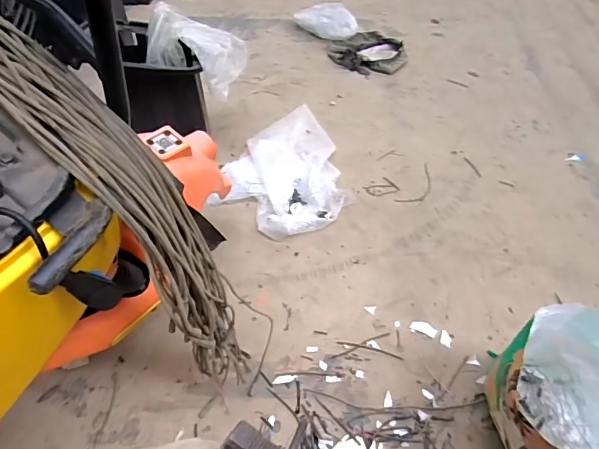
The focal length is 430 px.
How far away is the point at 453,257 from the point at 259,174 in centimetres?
53.9

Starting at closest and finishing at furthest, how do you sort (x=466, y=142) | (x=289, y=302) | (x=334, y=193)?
1. (x=289, y=302)
2. (x=334, y=193)
3. (x=466, y=142)

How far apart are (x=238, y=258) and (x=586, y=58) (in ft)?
4.978

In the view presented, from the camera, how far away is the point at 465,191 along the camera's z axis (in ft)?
3.781

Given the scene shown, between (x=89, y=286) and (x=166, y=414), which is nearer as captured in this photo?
(x=89, y=286)

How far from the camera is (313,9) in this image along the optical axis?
5.989ft

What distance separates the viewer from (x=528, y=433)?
0.532 metres

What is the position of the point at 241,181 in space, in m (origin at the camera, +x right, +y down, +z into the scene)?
(-0.157, -0.117, 1.163)

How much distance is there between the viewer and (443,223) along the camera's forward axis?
1.084 metres

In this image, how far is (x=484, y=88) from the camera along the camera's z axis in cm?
148.8

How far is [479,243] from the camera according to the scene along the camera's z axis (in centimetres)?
104.5

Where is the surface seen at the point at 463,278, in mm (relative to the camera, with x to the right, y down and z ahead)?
(372, 122, 978)

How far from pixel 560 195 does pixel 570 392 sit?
0.568 m

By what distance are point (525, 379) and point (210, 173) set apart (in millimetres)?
679

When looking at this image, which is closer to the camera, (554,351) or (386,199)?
(554,351)

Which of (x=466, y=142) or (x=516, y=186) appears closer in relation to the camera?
(x=516, y=186)

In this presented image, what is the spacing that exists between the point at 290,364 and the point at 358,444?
186 mm

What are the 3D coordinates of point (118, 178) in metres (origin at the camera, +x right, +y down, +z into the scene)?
(-0.162, -0.041, 0.386)

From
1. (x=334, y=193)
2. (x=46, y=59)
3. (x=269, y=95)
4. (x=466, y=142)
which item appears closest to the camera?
(x=46, y=59)

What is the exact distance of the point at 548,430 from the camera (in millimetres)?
720

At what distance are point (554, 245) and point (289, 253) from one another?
627 mm

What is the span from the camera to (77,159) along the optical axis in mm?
366

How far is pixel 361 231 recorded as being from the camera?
41.89 inches
